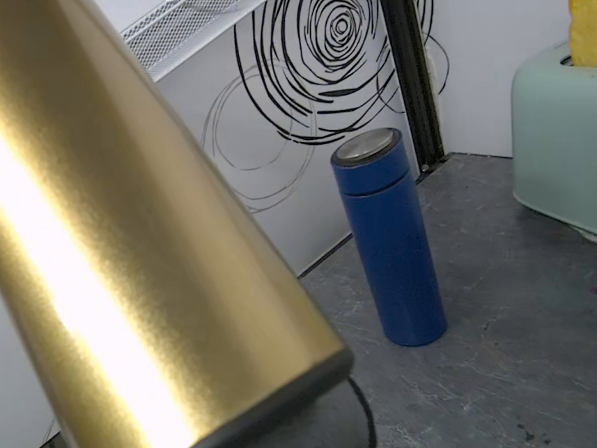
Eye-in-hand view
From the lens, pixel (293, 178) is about 785 millimeters away.
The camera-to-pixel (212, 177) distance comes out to 106 millimeters.
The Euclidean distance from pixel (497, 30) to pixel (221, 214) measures 749 millimeters.
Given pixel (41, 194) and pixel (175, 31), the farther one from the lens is pixel (175, 31).
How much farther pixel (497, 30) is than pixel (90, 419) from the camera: 685 millimeters.
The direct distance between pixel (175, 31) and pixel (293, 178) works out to 296 millimeters.
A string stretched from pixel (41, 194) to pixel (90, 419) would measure 45 millimeters.
